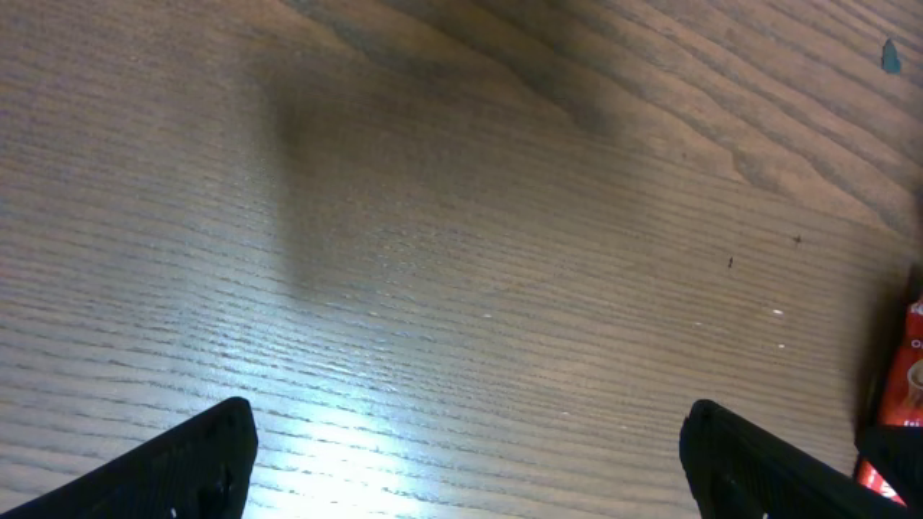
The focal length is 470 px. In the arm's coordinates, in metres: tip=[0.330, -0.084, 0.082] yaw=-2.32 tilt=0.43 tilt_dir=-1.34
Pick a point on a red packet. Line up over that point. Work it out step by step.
Red packet: at (902, 387)
Going straight down, the gripper lands at: (404, 320)
Gap right in the image ≈ 0.252 m
Gap up in the image ≈ -0.044 m
Image right, in the arm's axes = (cos(yaw), sin(yaw)) = (cos(-2.32), sin(-2.32)) = (-0.681, -0.732)
Image up, in the arm's axes = (-sin(yaw), cos(yaw)) = (0.732, -0.681)
Move = gap right × image right + gap up × image up = 0.252 × (-0.681, -0.732) + (-0.044) × (0.732, -0.681) = (-0.204, -0.154) m
Goal = tip + move = (0.330, -0.084) + (-0.204, -0.154) = (0.126, -0.238) m
Distance to move = √((-0.204)² + (-0.154)²) = 0.256 m
Already lined up (within 0.02 m)? 0.256 ≥ 0.02, so no
